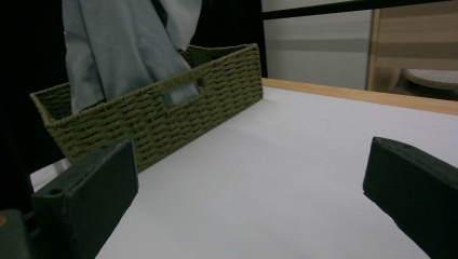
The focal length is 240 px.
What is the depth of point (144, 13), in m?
0.338
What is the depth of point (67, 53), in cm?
34.0
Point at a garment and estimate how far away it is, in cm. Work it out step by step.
Location: (123, 55)
Edge pixels: (66, 56), (180, 56)
Span in the image = 180 − 66 = 114 px
Physical span ≈ 16.5 cm
Distance = focal length × physical span ÷ span in the image = 240 × 16.5 ÷ 114 = 34.7 cm
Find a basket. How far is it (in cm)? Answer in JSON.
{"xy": [134, 117], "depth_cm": 34.2}
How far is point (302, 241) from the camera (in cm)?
21.9
